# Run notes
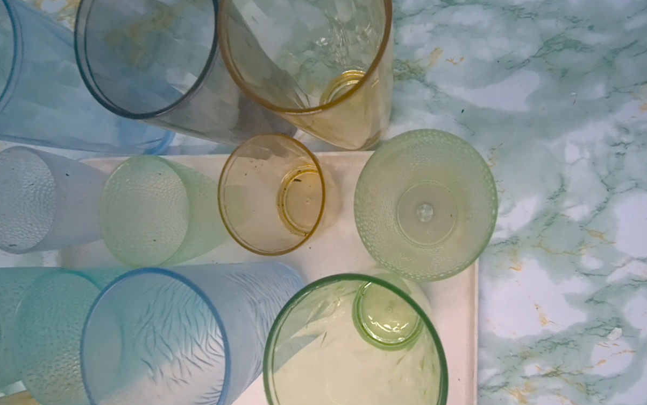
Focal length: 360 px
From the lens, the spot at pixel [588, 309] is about 0.245 m away.
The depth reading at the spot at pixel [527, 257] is 0.260 m.
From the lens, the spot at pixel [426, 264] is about 0.189 m away.
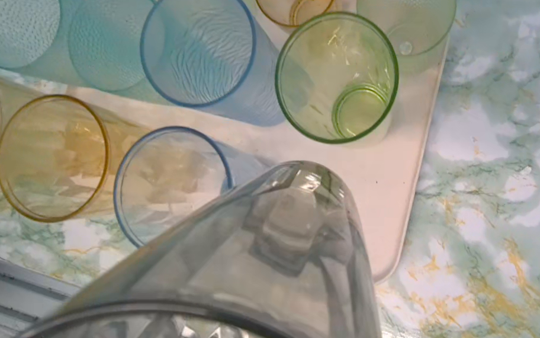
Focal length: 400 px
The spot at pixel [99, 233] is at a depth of 0.482 m.
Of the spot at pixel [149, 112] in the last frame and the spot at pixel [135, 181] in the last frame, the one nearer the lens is the spot at pixel [135, 181] in the last frame.
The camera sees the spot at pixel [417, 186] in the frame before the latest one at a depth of 0.193 m.
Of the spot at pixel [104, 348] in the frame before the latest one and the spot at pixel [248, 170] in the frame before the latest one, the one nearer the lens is the spot at pixel [104, 348] in the frame before the latest one.
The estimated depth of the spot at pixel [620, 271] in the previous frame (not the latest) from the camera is 0.240 m.
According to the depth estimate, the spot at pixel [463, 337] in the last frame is 0.348 m from the camera.
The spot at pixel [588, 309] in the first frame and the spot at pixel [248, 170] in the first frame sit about 0.268 m from each other.
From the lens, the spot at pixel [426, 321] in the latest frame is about 0.360 m away.
